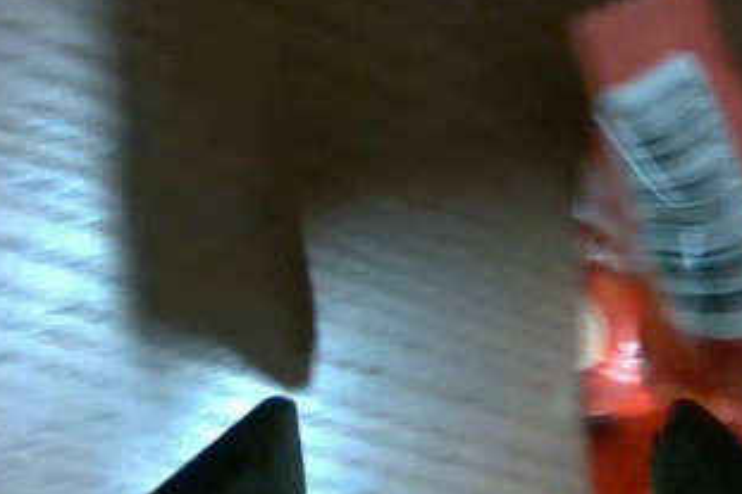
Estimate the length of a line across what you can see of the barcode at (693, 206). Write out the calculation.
Real size ≈ 3.4 cm
Opposite edges: (650, 72), (736, 337)
Size in the image = √((736 - 650)² + (337 - 72)²) = 279 px
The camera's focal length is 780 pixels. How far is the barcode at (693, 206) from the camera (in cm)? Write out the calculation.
Depth = focal length · real size / size in the image = 780 · 3.4 / 279 = 9.5 cm
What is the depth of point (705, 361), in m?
0.097
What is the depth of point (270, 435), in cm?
8.8
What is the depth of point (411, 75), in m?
0.094
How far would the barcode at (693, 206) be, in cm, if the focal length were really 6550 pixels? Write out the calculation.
Depth = focal length · real size / size in the image = 6550 · 3.4 / 279 = 79.8 cm
